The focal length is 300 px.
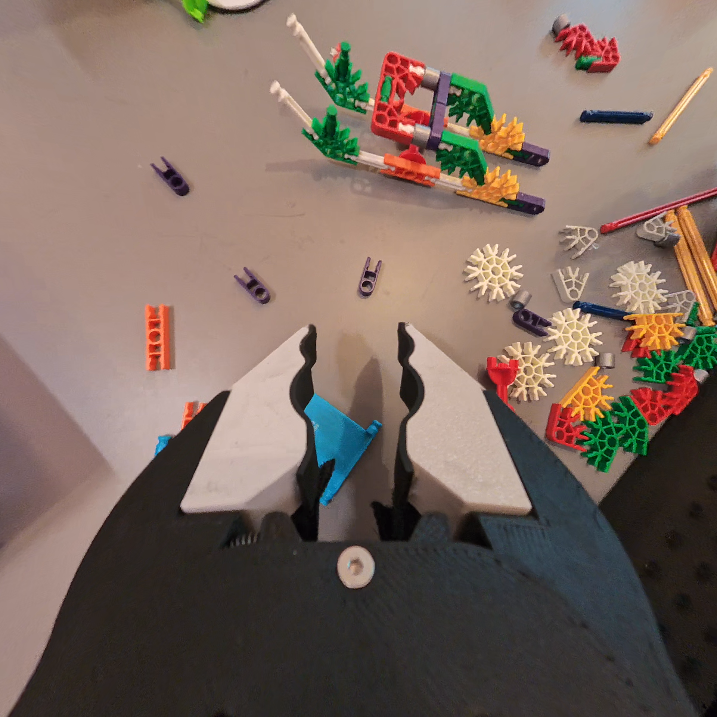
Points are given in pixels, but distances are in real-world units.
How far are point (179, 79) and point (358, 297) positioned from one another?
18.7cm

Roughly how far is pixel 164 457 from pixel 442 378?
8.0cm

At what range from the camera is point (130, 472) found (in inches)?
6.52

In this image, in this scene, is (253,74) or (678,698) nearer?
(678,698)

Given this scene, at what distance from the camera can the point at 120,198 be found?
0.185 metres

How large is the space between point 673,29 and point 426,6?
0.680 feet

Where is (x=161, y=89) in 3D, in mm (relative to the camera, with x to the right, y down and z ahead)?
(-128, -176, 196)

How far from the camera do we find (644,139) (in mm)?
229

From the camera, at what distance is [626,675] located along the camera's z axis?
4.0cm

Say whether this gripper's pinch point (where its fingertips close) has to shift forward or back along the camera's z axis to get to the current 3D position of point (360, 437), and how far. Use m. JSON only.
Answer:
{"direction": "forward", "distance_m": 0.027}

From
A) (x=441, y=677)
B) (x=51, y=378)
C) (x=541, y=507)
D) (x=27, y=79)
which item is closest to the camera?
(x=441, y=677)

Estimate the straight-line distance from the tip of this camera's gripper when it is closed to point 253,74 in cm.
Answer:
19.8

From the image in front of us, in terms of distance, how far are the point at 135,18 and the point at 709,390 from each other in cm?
45.1

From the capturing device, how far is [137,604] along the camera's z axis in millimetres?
48

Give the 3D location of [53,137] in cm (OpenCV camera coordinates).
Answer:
(-18.8, -13.6, 18.5)

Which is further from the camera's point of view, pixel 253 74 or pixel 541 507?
pixel 253 74

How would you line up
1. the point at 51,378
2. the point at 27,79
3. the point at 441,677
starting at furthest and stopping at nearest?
the point at 27,79 > the point at 51,378 > the point at 441,677

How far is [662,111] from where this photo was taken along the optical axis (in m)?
0.234

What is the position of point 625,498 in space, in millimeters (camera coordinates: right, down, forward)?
(160, 84, 181)

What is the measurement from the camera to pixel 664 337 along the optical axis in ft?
0.640

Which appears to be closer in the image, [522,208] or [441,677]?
[441,677]

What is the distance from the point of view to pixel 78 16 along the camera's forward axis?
0.196 m

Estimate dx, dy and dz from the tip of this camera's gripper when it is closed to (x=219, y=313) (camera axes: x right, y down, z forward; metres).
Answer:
(-0.084, -0.012, 0.030)

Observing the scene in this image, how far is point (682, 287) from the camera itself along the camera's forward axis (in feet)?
0.709

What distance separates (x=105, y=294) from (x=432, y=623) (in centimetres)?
22.1

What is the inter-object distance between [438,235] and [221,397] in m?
0.175

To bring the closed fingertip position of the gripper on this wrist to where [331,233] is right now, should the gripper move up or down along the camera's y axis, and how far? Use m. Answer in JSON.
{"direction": "up", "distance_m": 0.066}
